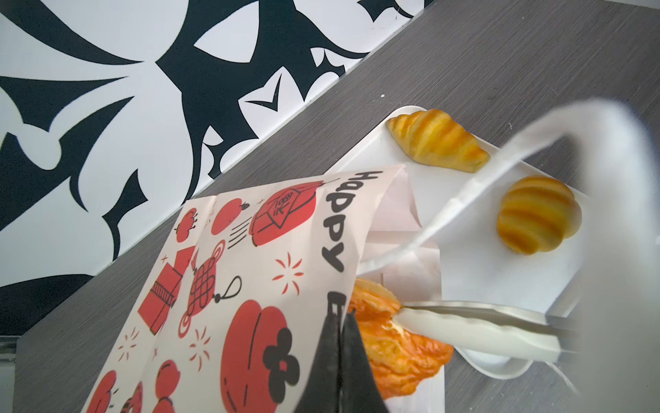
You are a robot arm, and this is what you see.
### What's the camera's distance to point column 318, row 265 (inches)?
4.2 inches

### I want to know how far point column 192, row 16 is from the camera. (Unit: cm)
31.7 centimetres

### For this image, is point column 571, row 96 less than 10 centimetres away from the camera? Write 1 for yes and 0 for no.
0

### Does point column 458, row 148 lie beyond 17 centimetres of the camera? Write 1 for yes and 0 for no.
1

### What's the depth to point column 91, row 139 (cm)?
32.0 centimetres

